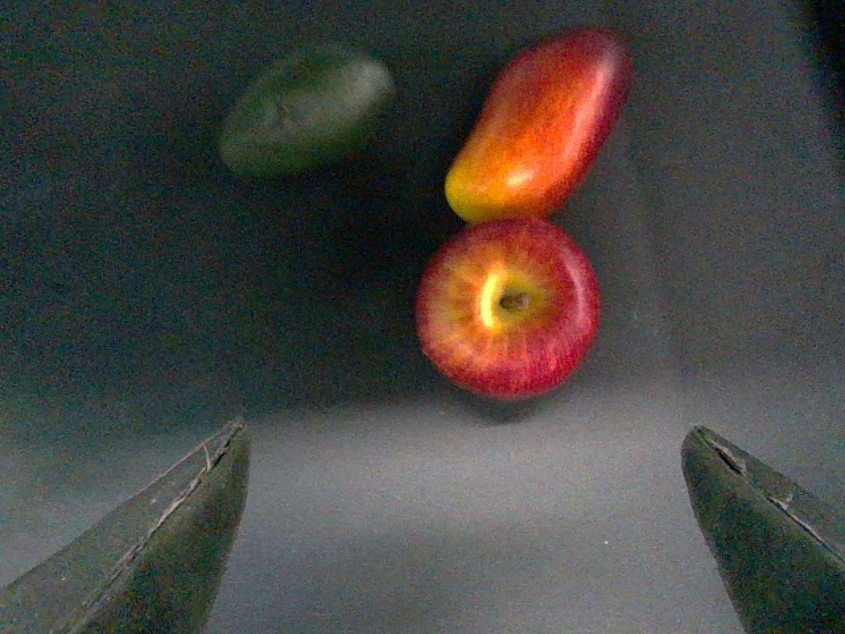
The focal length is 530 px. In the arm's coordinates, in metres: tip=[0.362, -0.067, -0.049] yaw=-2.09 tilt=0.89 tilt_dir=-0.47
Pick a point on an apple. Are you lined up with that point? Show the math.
Apple: at (508, 308)
Spot straight below the gripper: (454, 493)
Offset right in the image ≈ 0.021 m
Offset up in the image ≈ 0.065 m
Image right, in the arm's axes = (cos(yaw), sin(yaw)) = (cos(-2.09), sin(-2.09)) = (-0.496, -0.868)
Image up, in the arm's axes = (-sin(yaw), cos(yaw)) = (0.868, -0.496)
Move = offset right × image right + offset up × image up = 0.021 × (-0.496, -0.868) + 0.065 × (0.868, -0.496) = (0.046, -0.050) m
New position = tip + move = (0.362, -0.067) + (0.046, -0.050) = (0.408, -0.117) m
Length of the move = √(0.046² + (-0.050)²) = 0.068 m
Lined up (within 0.02 m)? 0.068 ≥ 0.02, so no
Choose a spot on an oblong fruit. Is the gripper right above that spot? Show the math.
Oblong fruit: at (541, 126)
Spot straight below the gripper: (454, 493)
Offset right in the image ≈ 0.041 m
Offset up in the image ≈ 0.155 m
Image right, in the arm's axes = (cos(yaw), sin(yaw)) = (cos(-2.09), sin(-2.09)) = (-0.496, -0.868)
Image up, in the arm's axes = (-sin(yaw), cos(yaw)) = (0.868, -0.496)
Move = offset right × image right + offset up × image up = 0.041 × (-0.496, -0.868) + 0.155 × (0.868, -0.496) = (0.114, -0.112) m
New position = tip + move = (0.362, -0.067) + (0.114, -0.112) = (0.476, -0.179) m
Length of the move = √(0.114² + (-0.112)²) = 0.160 m
Lined up (within 0.02 m)? 0.160 ≥ 0.02, so no
